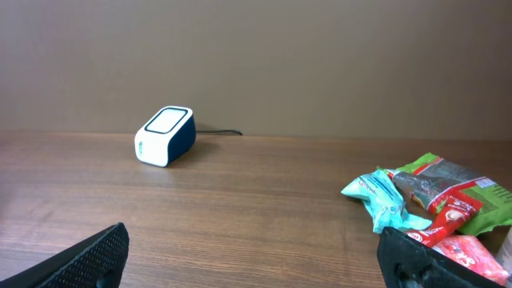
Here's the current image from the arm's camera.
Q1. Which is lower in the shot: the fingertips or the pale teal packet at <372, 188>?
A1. the fingertips

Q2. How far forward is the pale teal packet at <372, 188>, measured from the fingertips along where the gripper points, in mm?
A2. around 232 mm

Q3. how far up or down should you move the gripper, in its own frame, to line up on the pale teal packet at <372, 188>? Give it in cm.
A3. down 13.6 cm

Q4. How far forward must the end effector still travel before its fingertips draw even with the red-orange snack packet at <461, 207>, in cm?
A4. around 18.8 cm

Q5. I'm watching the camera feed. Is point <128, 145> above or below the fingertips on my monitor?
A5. above

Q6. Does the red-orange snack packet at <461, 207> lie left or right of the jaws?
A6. right

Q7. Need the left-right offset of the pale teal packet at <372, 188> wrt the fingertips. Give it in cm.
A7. right 16.4 cm

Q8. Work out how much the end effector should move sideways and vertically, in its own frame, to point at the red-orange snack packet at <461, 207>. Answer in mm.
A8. right 257 mm, then down 135 mm

